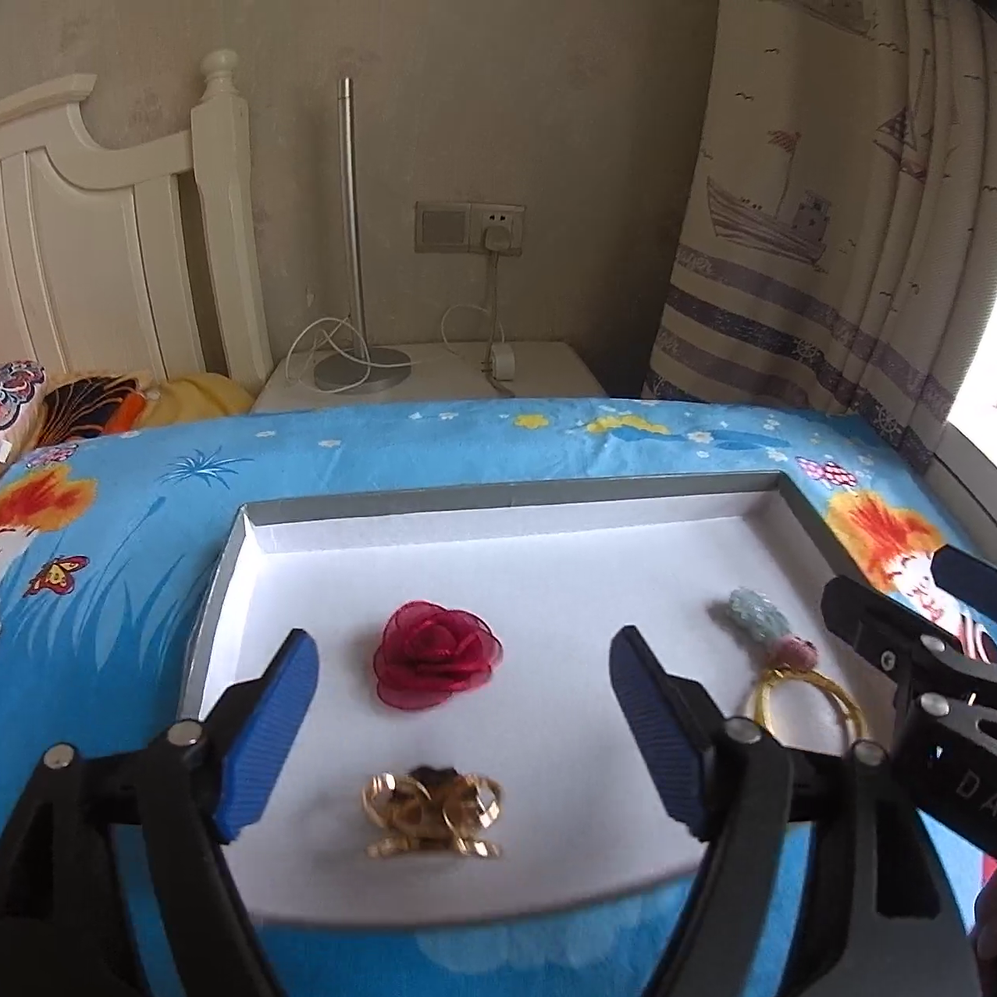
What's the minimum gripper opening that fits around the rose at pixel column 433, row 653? 0.042 m.
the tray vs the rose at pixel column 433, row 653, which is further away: The tray.
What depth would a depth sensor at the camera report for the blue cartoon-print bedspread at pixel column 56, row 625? 0.177 m.
